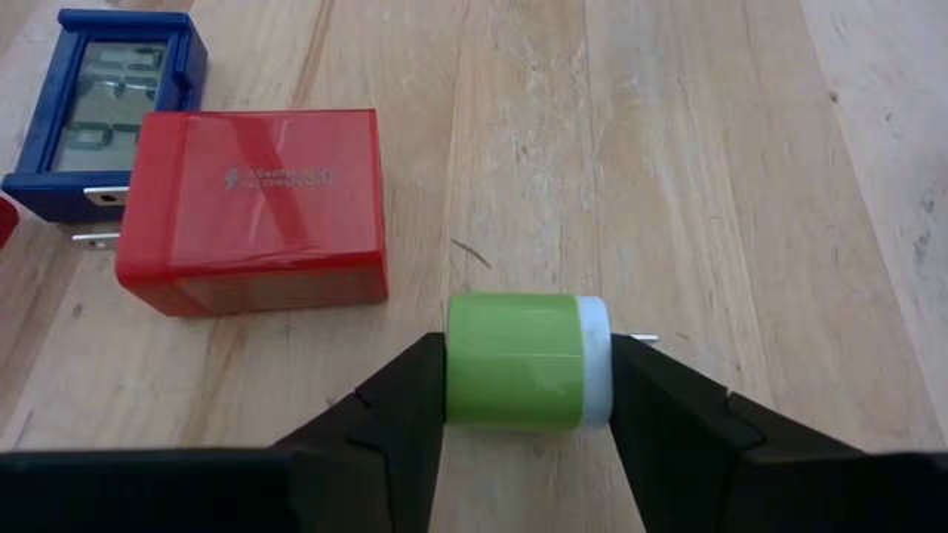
| the red charger near (255, 221) grip opening | 5 cm. |
| distance camera to the red charger near (255, 221) | 11 cm. |
| the green roll near (528, 339) camera depth | 10 cm. |
| the green roll near (528, 339) to the red charger near (255, 221) straight line | 6 cm. |
